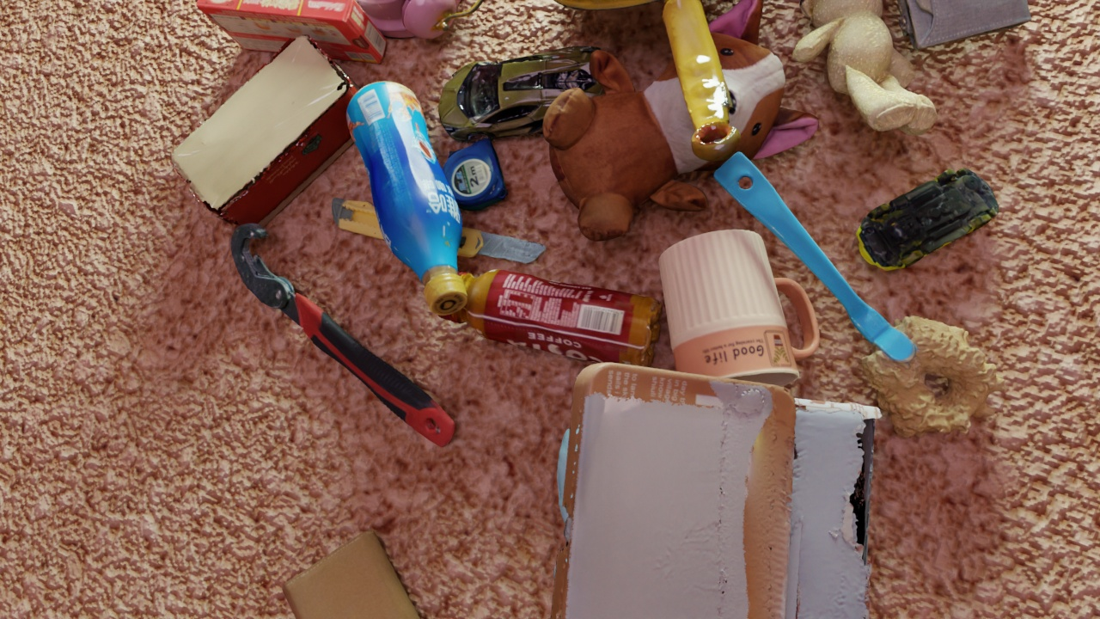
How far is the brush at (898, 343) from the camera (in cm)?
54.7
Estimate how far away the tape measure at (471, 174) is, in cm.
67.2
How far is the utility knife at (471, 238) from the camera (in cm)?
67.9
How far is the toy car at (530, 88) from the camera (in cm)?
67.0
